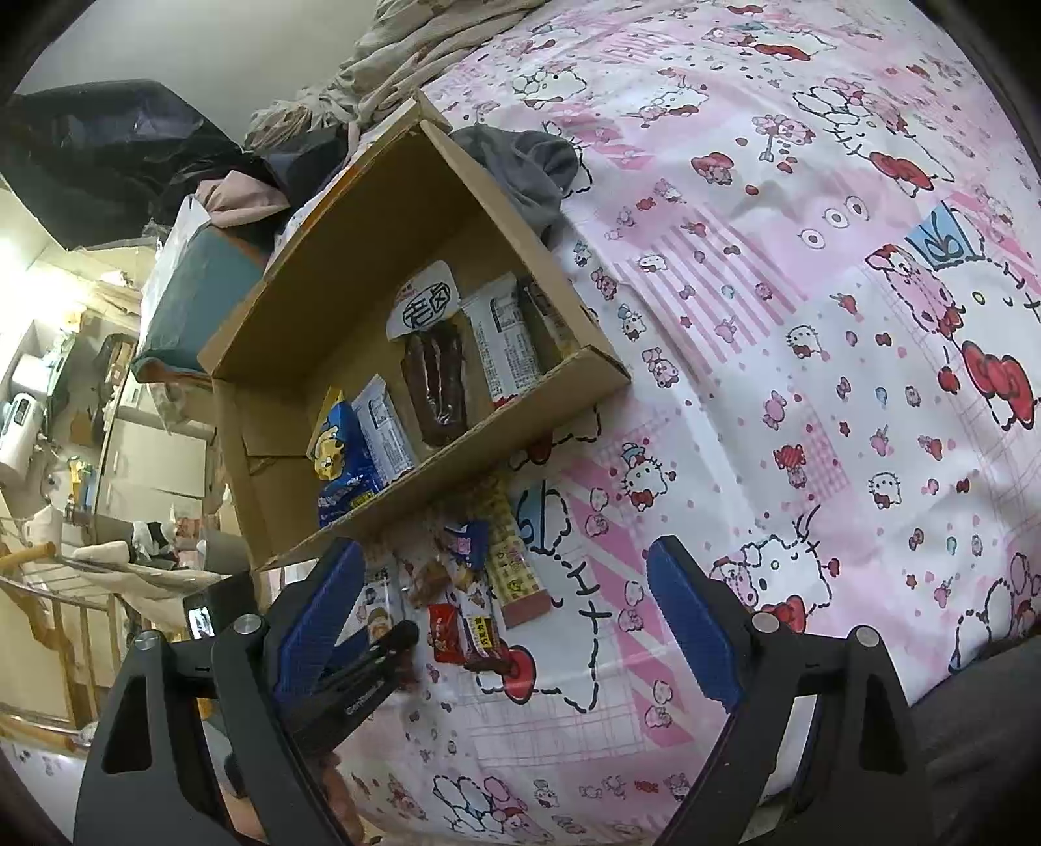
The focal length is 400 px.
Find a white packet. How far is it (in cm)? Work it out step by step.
Position in the image: (511, 371)
Edge pixels: (478, 348), (527, 332)
Apparent size = √((527 − 478)² + (348 − 332)²) = 52 px
True size ≈ 3.4 cm
Distance from the camera = focal length × true size / apparent size = 400 × 3.4 / 52 = 26.2 cm
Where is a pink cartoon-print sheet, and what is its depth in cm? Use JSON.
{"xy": [800, 207], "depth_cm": 15.9}
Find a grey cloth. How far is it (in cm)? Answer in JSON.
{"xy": [533, 166], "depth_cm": 26.6}
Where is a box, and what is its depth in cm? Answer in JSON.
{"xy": [414, 201], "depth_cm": 23.8}
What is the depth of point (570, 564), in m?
0.214
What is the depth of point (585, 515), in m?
0.218
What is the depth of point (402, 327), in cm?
29.5
